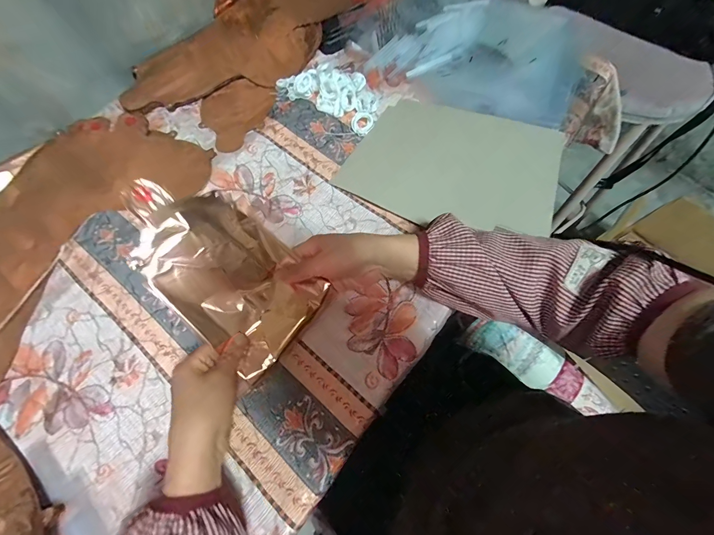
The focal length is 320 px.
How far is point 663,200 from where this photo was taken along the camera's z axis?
1.482 m

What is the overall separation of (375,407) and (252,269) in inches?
7.76

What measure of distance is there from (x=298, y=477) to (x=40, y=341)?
0.340 meters

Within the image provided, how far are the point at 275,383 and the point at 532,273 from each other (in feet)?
0.932

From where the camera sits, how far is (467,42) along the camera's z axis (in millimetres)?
503

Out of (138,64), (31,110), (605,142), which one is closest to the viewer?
(31,110)

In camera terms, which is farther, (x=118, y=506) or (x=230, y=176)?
(x=230, y=176)

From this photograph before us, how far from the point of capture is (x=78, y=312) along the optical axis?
38.0 centimetres

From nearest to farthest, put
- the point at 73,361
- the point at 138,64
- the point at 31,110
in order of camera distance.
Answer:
the point at 73,361, the point at 31,110, the point at 138,64

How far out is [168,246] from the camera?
311mm

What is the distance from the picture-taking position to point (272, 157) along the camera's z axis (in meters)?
0.461

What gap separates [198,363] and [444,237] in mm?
270

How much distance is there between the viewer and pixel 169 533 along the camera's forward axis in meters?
0.221

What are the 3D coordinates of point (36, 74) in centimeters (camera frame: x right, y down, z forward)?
(-42.6, -25.7, 42.1)

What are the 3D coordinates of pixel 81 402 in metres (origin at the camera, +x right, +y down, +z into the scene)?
(-0.300, 0.147, 0.345)

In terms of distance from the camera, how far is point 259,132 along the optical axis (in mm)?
474

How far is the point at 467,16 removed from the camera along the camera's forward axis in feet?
1.687

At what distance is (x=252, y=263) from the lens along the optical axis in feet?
1.156

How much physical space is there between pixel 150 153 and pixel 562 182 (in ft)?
3.646

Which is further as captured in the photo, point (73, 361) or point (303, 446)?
point (73, 361)

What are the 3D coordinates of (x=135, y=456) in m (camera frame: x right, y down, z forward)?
(-0.225, 0.193, 0.322)

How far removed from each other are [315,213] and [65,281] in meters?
0.321

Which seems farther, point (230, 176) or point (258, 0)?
point (258, 0)
